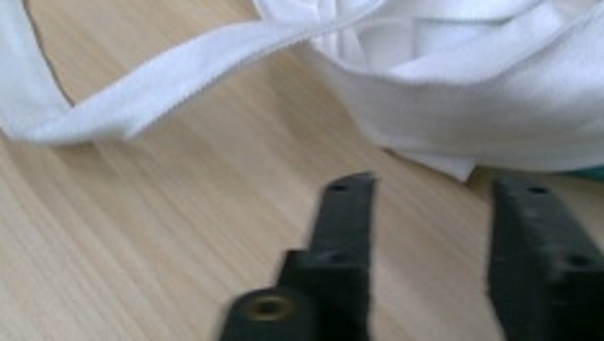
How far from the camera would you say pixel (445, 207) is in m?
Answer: 0.176 m or so.
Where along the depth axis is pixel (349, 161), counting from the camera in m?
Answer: The depth is 0.189 m.
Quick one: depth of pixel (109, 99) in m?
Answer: About 0.172 m from the camera.
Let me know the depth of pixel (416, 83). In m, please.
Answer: 0.132 m.
